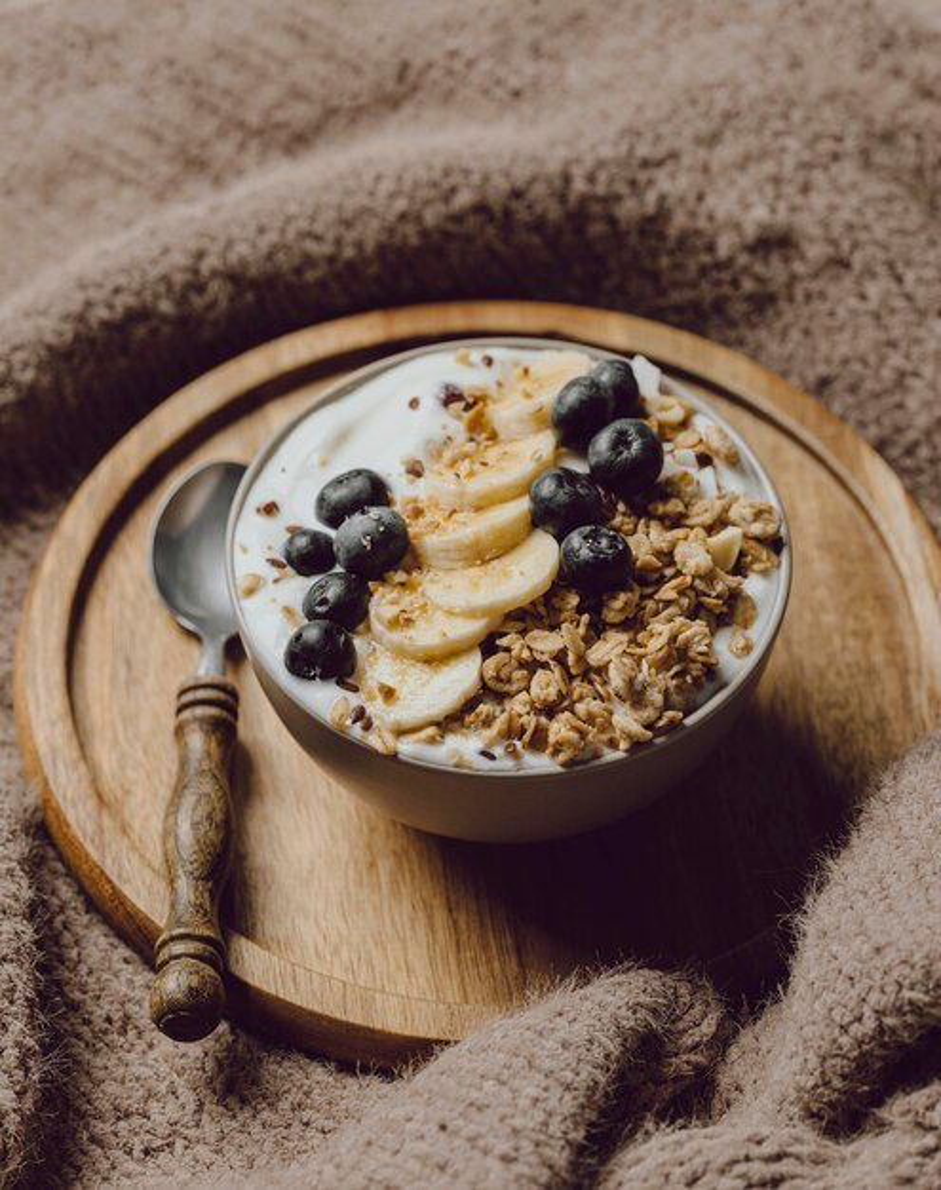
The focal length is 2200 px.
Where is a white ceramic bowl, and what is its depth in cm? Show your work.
Location: (521, 787)
Endpoints: (278, 711), (753, 689)
Span in the image = √((753 − 278)² + (711 − 689)²) = 476 px
True span ≈ 10.8 cm
Depth = focal length × true span / span in the image = 2200 × 10.8 / 476 = 49.9 cm
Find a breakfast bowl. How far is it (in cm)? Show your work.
Location: (508, 582)
Endpoints: (230, 582), (789, 586)
Span in the image = √((789 − 230)² + (586 − 582)²) = 559 px
True span ≈ 12.9 cm
Depth = focal length × true span / span in the image = 2200 × 12.9 / 559 = 50.8 cm
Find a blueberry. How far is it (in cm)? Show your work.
Location: (626, 457)
Endpoints: (609, 487), (645, 422)
Span in the image = √((645 − 609)² + (487 − 422)²) = 74 px
True span ≈ 1.7 cm
Depth = focal length × true span / span in the image = 2200 × 1.7 / 74 = 50.5 cm
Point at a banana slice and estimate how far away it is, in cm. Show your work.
Location: (499, 580)
Endpoints: (434, 601), (557, 557)
Span in the image = √((557 − 434)² + (601 − 557)²) = 131 px
True span ≈ 3.0 cm
Depth = focal length × true span / span in the image = 2200 × 3.0 / 131 = 50.4 cm
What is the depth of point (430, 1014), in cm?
52.1
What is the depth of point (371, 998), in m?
0.52
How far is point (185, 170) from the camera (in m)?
0.68
